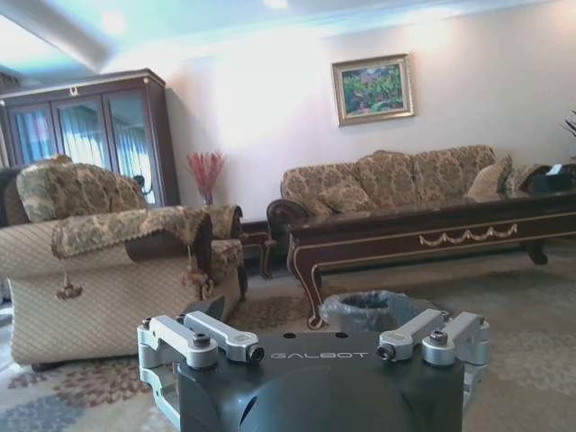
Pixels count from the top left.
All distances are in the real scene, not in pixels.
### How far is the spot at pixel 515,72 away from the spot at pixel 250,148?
From the spot at pixel 515,72 to the spot at pixel 250,148 it is 2.83 m.

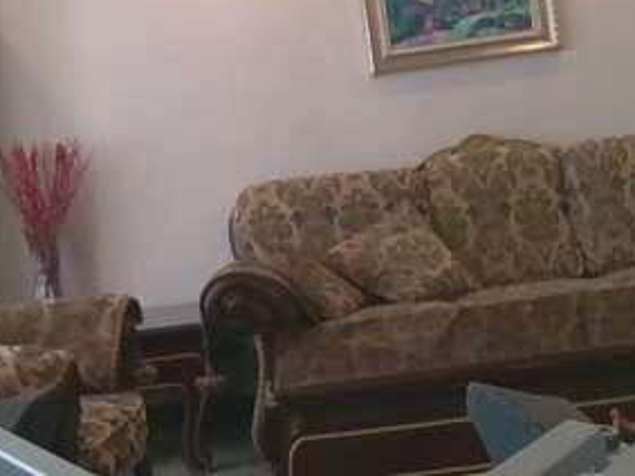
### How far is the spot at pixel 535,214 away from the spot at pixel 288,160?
From the spot at pixel 535,214 to the spot at pixel 288,160 it is 1.02 m.

